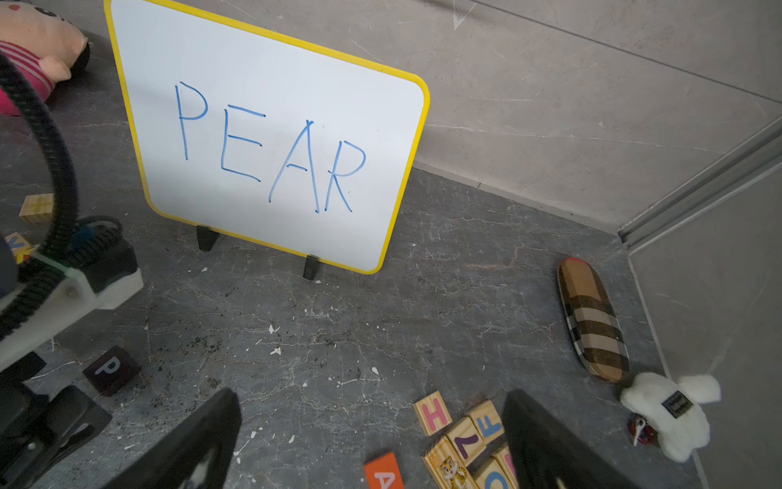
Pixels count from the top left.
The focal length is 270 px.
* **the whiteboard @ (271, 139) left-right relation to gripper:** left
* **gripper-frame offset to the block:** 0 inches to the right, 8 inches down and 3 inches forward
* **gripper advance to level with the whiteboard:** 9 inches
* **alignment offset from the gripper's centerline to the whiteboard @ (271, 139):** 4 inches to the left and 2 inches up
